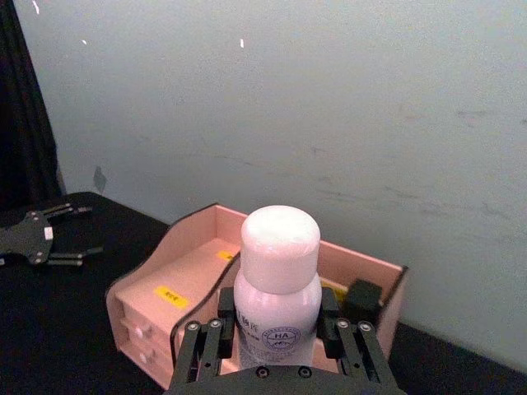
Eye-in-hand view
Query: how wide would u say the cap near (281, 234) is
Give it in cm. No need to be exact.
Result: 3 centimetres.
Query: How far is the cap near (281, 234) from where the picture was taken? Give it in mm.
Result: 125 millimetres.
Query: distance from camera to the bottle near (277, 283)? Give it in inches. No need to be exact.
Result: 5 inches.
